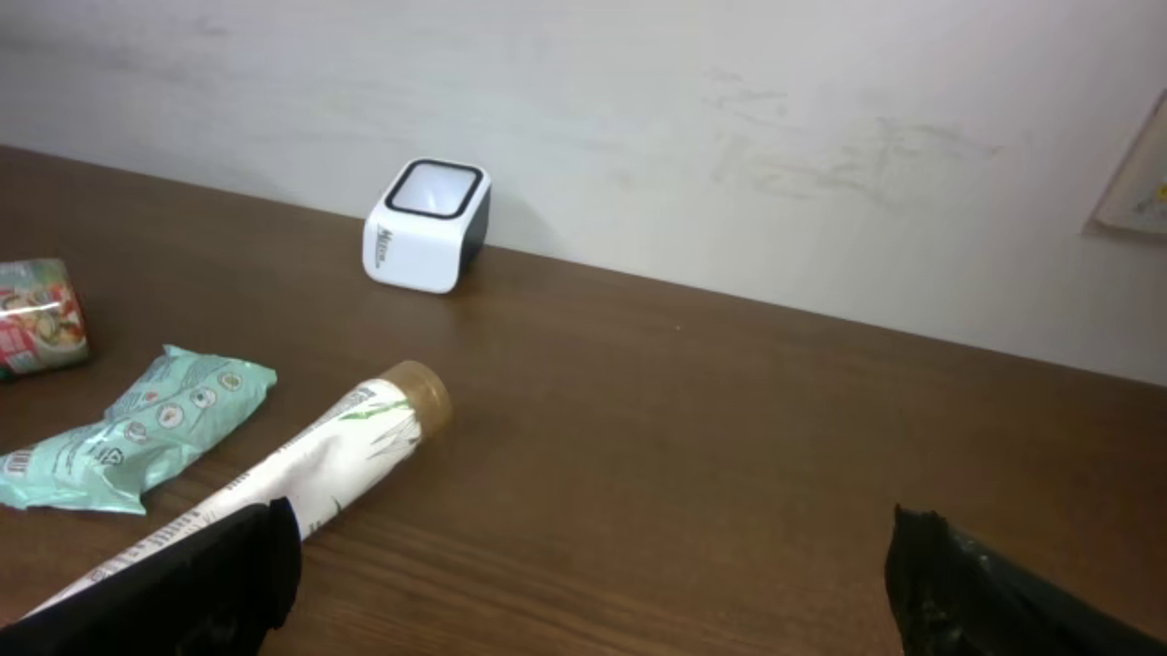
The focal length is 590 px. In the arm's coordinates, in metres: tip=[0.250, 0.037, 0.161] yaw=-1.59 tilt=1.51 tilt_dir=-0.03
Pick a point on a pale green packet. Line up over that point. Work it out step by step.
Pale green packet: at (95, 465)
Spot straight below the gripper: below the image
Gap right in the image ≈ -0.185 m
Gap up in the image ≈ 0.114 m
Image right, in the arm's axes = (cos(yaw), sin(yaw)) = (cos(-1.59), sin(-1.59)) = (-0.019, -1.000)
Image up, in the arm's axes = (-sin(yaw), cos(yaw)) = (1.000, -0.019)
Move = gap right × image right + gap up × image up = -0.185 × (-0.019, -1.000) + 0.114 × (1.000, -0.019) = (0.118, 0.183) m
Goal = tip + move = (0.250, 0.037) + (0.118, 0.183) = (0.368, 0.220) m
Length of the move = √(0.118² + 0.183²) = 0.218 m
Lined up before moving (within 0.02 m)? 0.218 ≥ 0.02, so no
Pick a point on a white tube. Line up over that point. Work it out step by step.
White tube: at (341, 454)
Spot straight below the gripper: below the image
Gap right in the image ≈ -0.101 m
Gap up in the image ≈ 0.156 m
Image right, in the arm's axes = (cos(yaw), sin(yaw)) = (cos(-1.59), sin(-1.59)) = (-0.019, -1.000)
Image up, in the arm's axes = (-sin(yaw), cos(yaw)) = (1.000, -0.019)
Move = gap right × image right + gap up × image up = -0.101 × (-0.019, -1.000) + 0.156 × (1.000, -0.019) = (0.158, 0.098) m
Goal = tip + move = (0.250, 0.037) + (0.158, 0.098) = (0.408, 0.135) m
Length of the move = √(0.158² + 0.098²) = 0.186 m
Lined up before moving (within 0.02 m)? 0.186 ≥ 0.02, so no
